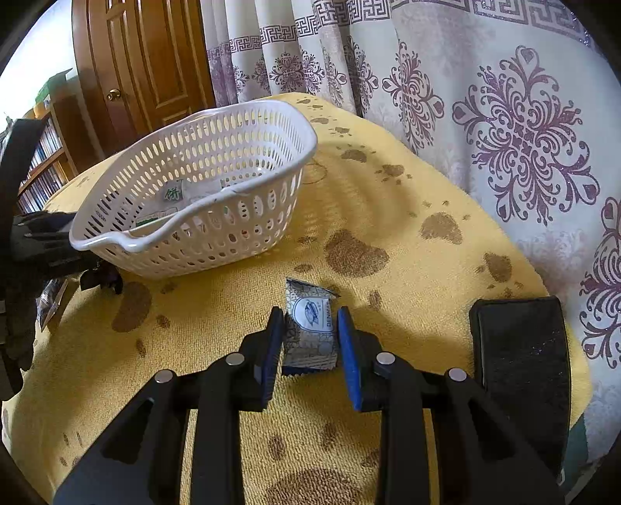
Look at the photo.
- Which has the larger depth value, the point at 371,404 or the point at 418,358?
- The point at 418,358
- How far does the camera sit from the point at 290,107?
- About 16.0 cm
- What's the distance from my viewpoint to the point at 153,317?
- About 13.4 cm
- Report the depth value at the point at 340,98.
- About 34.0 cm
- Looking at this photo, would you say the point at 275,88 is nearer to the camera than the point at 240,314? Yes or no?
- No
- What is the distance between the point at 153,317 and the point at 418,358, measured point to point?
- About 16.4 cm
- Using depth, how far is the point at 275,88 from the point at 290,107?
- About 47.2 cm
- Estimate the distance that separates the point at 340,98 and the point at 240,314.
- About 37.7 cm
